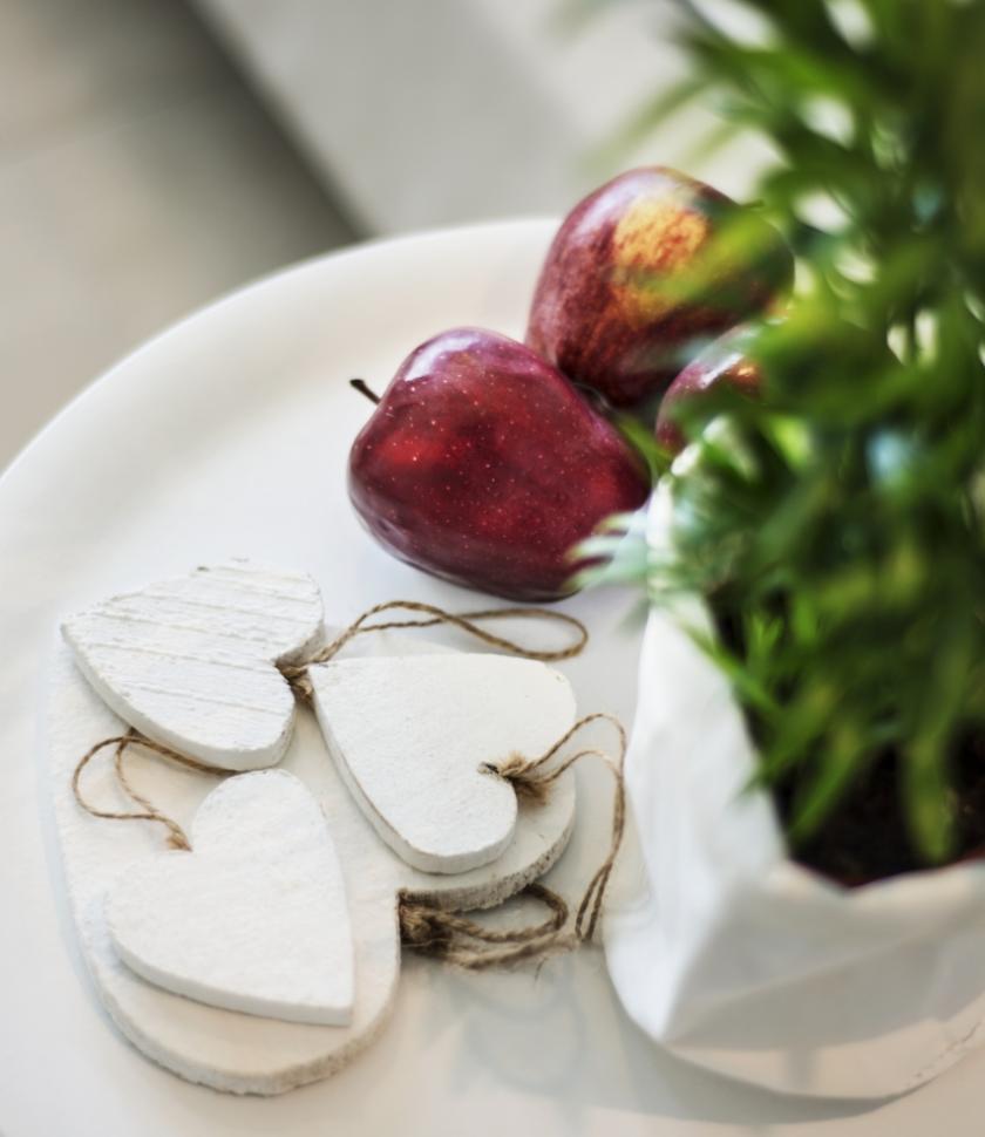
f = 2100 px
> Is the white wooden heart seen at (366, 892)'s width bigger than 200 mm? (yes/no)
No
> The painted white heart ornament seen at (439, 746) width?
55 mm
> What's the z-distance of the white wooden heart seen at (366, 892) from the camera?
504 mm
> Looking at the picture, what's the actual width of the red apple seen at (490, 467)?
74 mm
